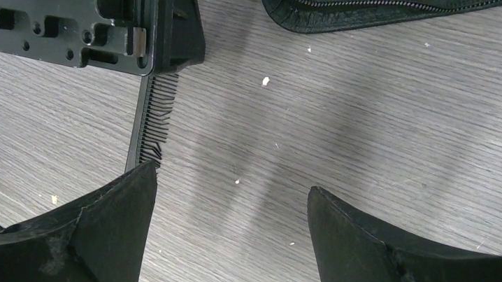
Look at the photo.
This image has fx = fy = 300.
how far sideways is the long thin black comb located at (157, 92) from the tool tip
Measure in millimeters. Roughly 47 mm left for the long thin black comb located at (157, 92).
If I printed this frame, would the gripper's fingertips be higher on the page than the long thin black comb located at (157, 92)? No.
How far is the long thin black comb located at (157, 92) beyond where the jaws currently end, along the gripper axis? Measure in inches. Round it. Still 3 in.
